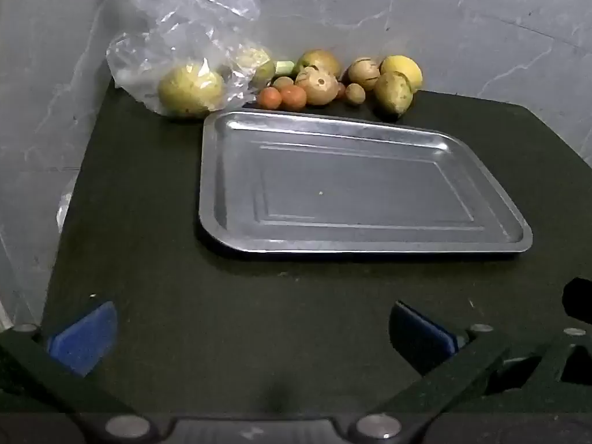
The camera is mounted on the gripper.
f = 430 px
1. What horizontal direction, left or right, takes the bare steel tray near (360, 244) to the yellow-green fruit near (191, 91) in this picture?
left
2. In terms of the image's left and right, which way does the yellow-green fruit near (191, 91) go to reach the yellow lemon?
right
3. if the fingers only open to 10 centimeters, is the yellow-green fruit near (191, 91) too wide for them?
nope
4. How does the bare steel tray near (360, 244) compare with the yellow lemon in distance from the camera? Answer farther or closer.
closer
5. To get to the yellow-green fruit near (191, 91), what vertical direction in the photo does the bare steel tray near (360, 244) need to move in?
up
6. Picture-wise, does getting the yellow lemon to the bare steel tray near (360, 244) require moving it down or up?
down
